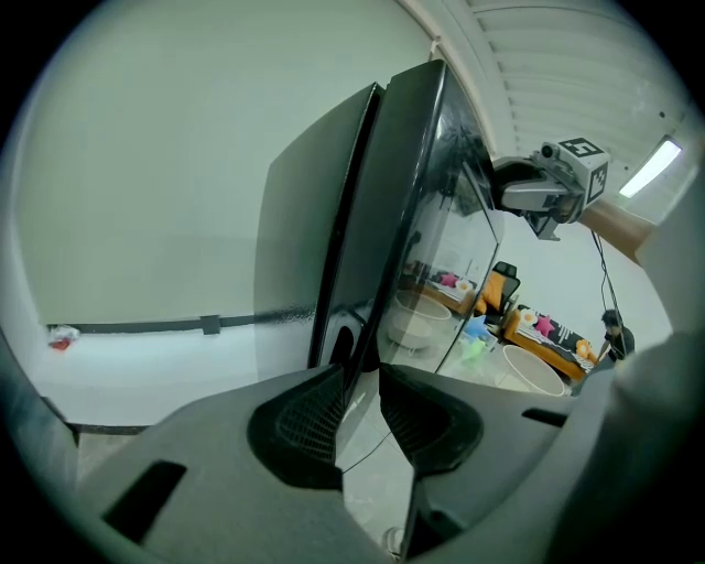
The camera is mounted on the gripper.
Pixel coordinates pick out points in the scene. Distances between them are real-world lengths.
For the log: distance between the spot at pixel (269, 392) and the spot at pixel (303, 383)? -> about 16 millimeters
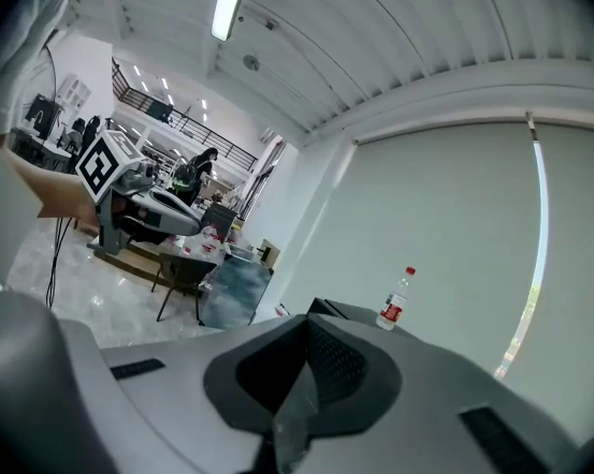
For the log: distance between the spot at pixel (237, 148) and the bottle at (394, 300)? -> about 7188 millimeters
